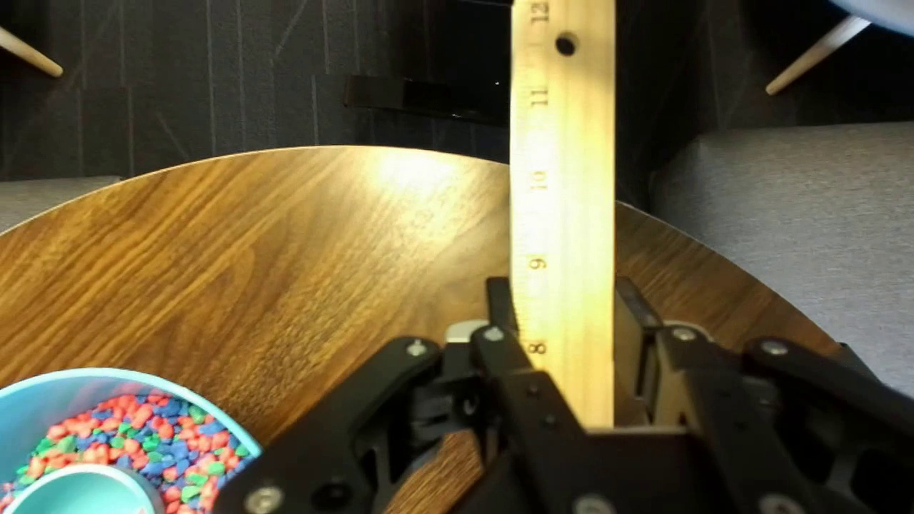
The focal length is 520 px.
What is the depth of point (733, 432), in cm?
8.6
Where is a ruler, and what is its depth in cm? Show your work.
Pixel: (563, 29)
Opposite edges: (511, 214), (614, 214)
Apparent size = 614 - 511 = 103 px
Physical size: about 3.2 cm
Distance from the camera = focal length * physical size / apparent size = 520 * 3.2 / 103 = 16.2 cm
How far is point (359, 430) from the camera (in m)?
0.094
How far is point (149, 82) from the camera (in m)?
1.326
